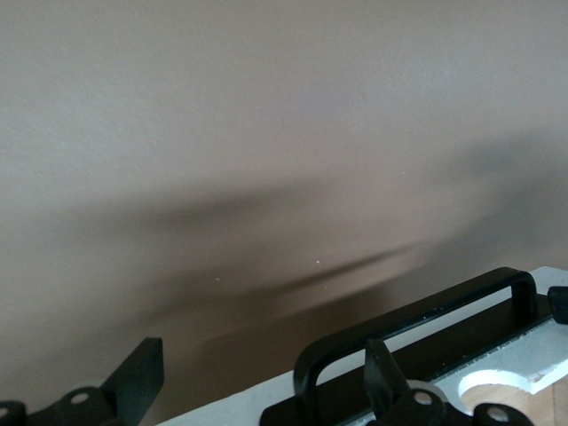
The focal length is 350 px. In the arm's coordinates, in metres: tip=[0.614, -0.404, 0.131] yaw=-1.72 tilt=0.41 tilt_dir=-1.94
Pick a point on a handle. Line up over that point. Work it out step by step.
Handle: pixel (342, 343)
Spot straight below the gripper: (210, 265)
Error right in the image ≈ 0.046 m
Error up in the image ≈ -0.012 m
Image right, in the arm's axes = (cos(yaw), sin(yaw)) = (cos(-1.72), sin(-1.72)) = (-0.149, -0.989)
Image up, in the arm's axes = (-sin(yaw), cos(yaw)) = (0.989, -0.149)
Move = error right × image right + error up × image up = 0.046 × (-0.149, -0.989) + (-0.012) × (0.989, -0.149) = (-0.019, -0.044) m
New position = tip + move = (0.614, -0.404) + (-0.019, -0.044) = (0.595, -0.448) m
Length of the move = √((-0.019)² + (-0.044)²) = 0.048 m
Lined up before the move (within 0.02 m)? 0.048 ≥ 0.02, so no
